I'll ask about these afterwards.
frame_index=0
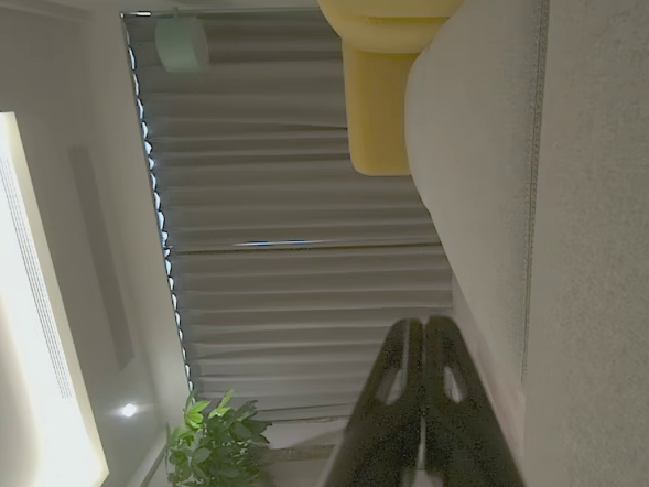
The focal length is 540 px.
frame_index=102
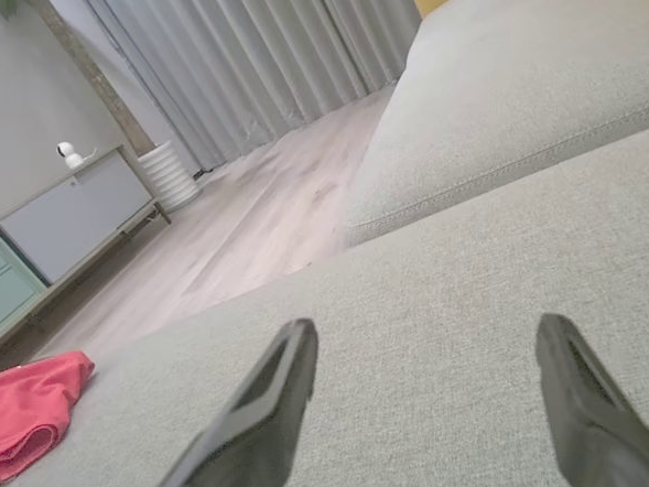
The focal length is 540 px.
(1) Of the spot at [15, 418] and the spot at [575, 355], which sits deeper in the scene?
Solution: the spot at [15, 418]
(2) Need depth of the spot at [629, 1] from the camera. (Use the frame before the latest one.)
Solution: approximately 23 cm
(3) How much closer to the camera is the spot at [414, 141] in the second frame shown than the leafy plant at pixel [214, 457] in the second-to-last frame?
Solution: 270 cm
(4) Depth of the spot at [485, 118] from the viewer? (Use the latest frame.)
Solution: approximately 66 cm
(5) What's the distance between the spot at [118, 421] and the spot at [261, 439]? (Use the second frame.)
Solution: approximately 37 cm
